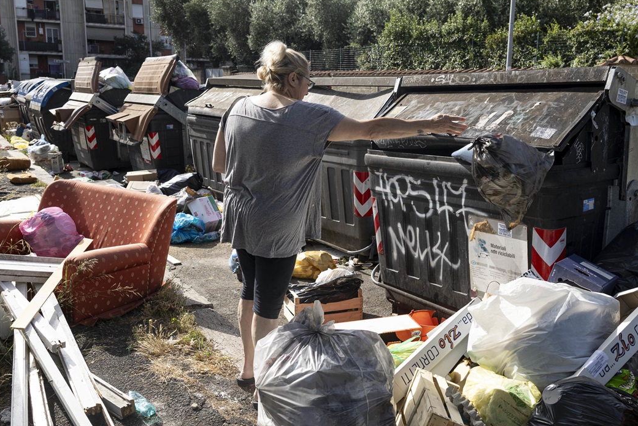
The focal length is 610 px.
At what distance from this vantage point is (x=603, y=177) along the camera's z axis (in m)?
3.21

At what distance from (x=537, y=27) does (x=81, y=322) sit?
14.4 m

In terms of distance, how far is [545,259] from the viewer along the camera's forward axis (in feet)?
10.0

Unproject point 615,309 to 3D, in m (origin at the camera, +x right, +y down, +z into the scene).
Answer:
(1.30, 0.42, 2.61)

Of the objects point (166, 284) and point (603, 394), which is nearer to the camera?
point (603, 394)

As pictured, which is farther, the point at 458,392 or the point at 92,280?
the point at 92,280

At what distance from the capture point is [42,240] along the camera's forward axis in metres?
4.49

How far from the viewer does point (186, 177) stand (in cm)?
791

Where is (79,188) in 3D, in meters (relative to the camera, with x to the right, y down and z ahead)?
(-1.84, -0.19, 4.87)

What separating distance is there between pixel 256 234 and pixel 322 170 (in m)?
2.86

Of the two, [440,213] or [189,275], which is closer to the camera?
[440,213]

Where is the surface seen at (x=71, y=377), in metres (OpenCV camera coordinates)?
(-1.18, 0.79, 3.04)

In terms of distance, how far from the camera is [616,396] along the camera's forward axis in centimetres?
213

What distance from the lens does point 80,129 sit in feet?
34.7

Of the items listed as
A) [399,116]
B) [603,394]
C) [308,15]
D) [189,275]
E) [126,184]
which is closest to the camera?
[603,394]

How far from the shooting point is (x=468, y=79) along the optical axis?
152 inches

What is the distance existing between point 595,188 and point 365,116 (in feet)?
7.41

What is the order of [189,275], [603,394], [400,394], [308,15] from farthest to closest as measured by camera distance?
[308,15], [189,275], [400,394], [603,394]

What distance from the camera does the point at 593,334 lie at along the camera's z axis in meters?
2.52

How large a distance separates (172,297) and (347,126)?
7.02 ft

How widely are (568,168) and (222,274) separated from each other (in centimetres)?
323

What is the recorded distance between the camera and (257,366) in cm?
246

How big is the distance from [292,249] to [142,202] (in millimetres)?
1927
